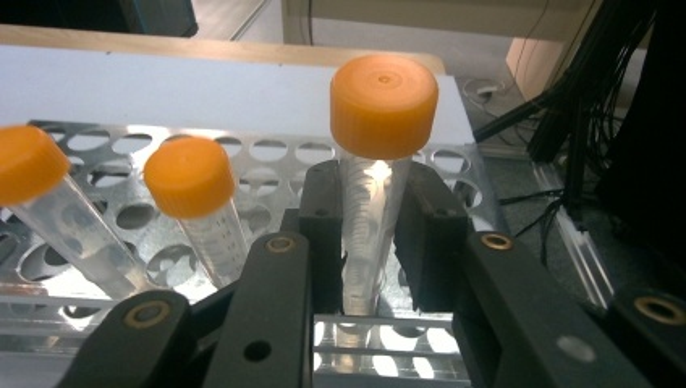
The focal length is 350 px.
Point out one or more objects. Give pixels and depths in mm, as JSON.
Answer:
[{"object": "orange-capped tube", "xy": [372, 186], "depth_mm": 75}]

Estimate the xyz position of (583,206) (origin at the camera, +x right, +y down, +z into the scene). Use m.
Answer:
(0.830, 0.043, 1.205)

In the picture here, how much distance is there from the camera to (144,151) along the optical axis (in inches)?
6.87

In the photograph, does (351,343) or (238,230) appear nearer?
(238,230)

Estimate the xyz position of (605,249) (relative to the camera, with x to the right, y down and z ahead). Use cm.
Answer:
(83.5, 17.8, 110.7)

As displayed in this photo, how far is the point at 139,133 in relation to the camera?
0.186 m

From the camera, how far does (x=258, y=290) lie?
2.38 inches

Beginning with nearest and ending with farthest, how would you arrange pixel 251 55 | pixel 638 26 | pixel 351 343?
pixel 351 343 < pixel 251 55 < pixel 638 26

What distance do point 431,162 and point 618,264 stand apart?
122.4 centimetres

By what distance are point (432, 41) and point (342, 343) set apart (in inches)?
93.14

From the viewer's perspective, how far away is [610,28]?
103.0 cm

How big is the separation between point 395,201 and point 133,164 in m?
0.143

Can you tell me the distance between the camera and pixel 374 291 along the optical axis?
10.3cm

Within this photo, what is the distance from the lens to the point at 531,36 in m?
1.390

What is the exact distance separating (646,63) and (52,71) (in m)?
1.323

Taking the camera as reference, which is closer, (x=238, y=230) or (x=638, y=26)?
(x=238, y=230)

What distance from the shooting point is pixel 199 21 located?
7.381ft

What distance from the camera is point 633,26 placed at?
3.344ft
